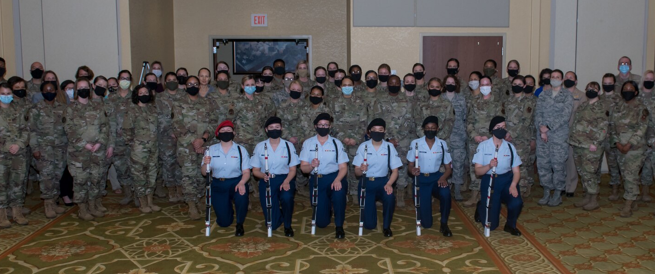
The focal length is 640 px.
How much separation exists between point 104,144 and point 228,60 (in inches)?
228

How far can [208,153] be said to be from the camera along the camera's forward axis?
710 cm

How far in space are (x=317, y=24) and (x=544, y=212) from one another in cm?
696

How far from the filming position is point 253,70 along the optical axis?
1335 centimetres

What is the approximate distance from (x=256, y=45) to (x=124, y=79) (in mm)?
4913

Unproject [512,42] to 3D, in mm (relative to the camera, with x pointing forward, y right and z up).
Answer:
(11241, 3290, 1680)

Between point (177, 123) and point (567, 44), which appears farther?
point (567, 44)

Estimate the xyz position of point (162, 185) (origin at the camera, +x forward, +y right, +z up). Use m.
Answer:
(9.13, -2.36, -0.70)

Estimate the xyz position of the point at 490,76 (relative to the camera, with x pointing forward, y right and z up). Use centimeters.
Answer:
(995, 257, 94)

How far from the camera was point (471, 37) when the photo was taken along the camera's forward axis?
11231 mm

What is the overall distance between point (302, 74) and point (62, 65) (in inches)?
157

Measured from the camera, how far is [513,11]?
11.2m

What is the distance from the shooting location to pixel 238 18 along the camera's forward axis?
1326 cm

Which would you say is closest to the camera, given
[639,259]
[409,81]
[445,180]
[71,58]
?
[639,259]

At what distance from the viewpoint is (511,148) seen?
23.0 ft

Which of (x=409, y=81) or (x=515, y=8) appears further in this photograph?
(x=515, y=8)

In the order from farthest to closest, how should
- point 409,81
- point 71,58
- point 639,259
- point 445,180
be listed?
point 71,58 → point 409,81 → point 445,180 → point 639,259

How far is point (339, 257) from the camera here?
244 inches

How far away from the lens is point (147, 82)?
8.55m

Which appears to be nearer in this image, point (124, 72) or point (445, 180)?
point (445, 180)

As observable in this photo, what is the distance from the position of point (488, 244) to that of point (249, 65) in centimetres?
794

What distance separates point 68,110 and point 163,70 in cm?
494

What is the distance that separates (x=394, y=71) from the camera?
11.3 metres
